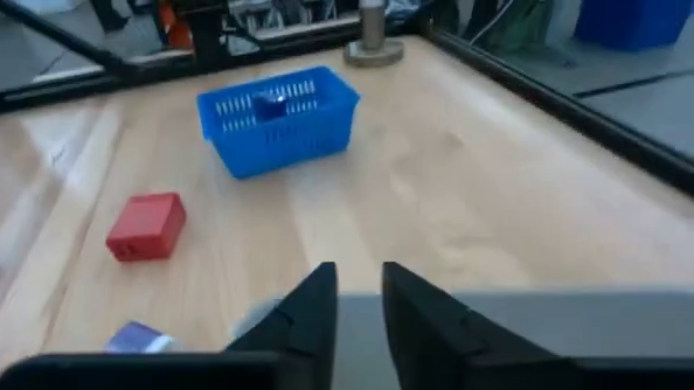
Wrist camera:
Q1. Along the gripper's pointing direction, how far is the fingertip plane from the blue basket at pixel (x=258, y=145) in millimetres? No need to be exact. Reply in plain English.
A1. Along the gripper's pointing direction, the blue basket at pixel (x=258, y=145) lies ahead of the fingertips by 264mm.

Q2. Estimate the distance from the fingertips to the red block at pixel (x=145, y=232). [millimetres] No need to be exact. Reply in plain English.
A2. Distance from the fingertips to the red block at pixel (x=145, y=232): 242mm.

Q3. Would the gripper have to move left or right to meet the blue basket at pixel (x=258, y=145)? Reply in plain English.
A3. For alignment with the blue basket at pixel (x=258, y=145), the direction of travel is left.

